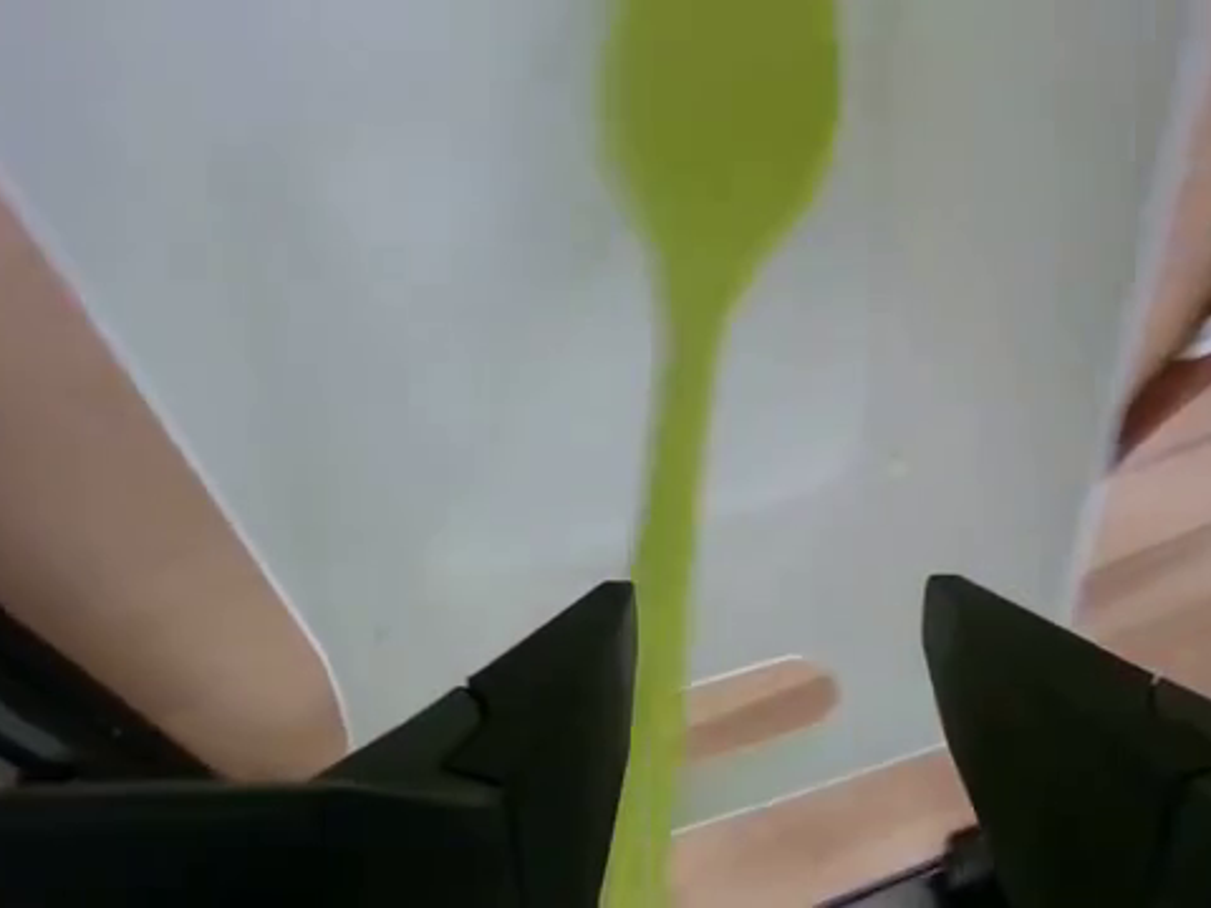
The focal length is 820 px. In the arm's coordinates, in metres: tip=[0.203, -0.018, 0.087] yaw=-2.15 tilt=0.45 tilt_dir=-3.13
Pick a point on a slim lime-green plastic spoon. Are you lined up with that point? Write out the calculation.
Slim lime-green plastic spoon: pixel (690, 354)
Where the gripper would land: (633, 275)
Gap right in the picture ≈ 0.013 m
Gap up in the picture ≈ -0.023 m
Picture right, in the arm's axes = (cos(yaw), sin(yaw)) = (cos(-2.15), sin(-2.15)) = (-0.547, -0.837)
Picture up, in the arm's axes = (-sin(yaw), cos(yaw)) = (0.837, -0.547)
Move = gap right * picture right + gap up * picture up = 0.013 * (-0.547, -0.837) + (-0.023) * (0.837, -0.547) = (-0.026, 0.002) m
Goal = tip + move = (0.203, -0.018) + (-0.026, 0.002) = (0.177, -0.016) m
Distance to move = sqrt((-0.026)^2 + 0.002^2) = 0.026 m
Lined up (within 0.02 m)? 0.026 >= 0.02, so no
